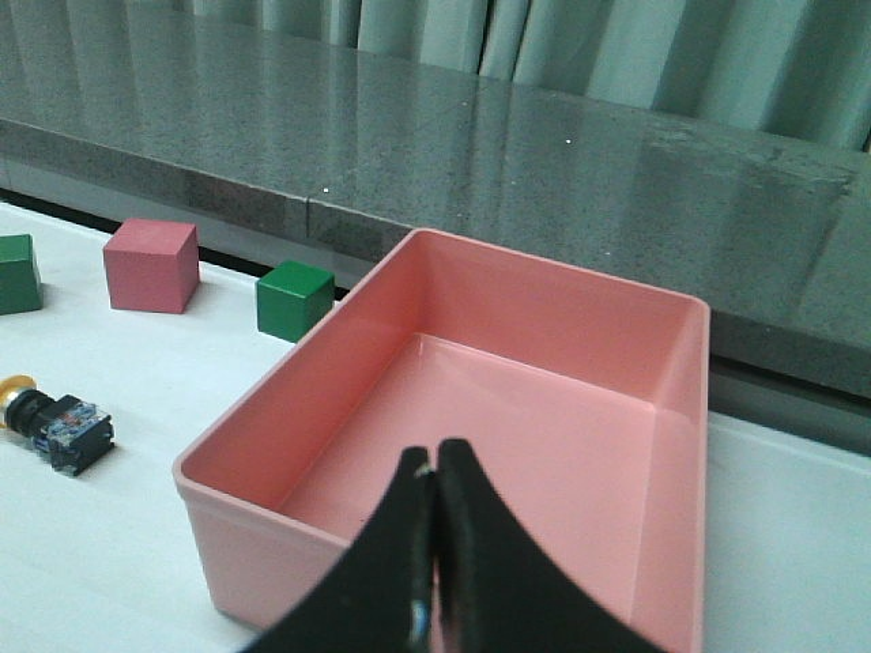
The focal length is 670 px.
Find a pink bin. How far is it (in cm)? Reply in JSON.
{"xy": [569, 370], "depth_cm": 56.4}
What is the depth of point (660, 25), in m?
1.03
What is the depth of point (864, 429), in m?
0.53
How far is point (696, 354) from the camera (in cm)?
46.4
